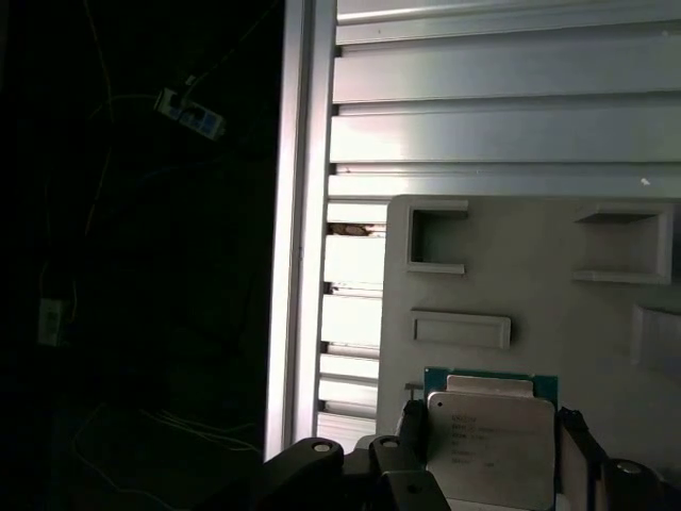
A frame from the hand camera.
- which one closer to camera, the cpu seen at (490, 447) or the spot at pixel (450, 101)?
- The cpu seen at (490, 447).
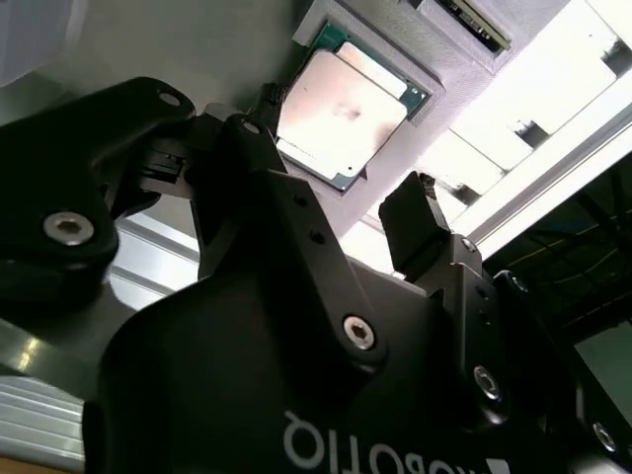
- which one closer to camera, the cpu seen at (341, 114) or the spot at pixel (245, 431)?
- The spot at pixel (245, 431).
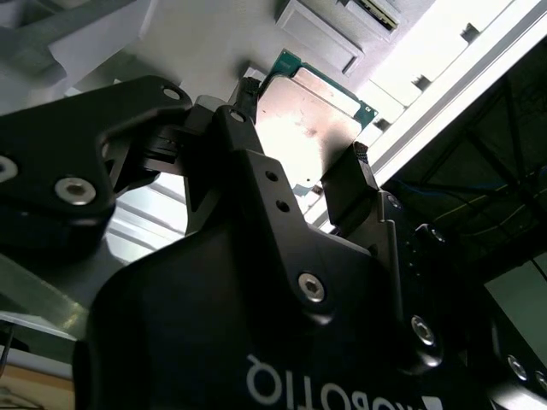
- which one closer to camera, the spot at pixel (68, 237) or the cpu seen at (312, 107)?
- The spot at pixel (68, 237).
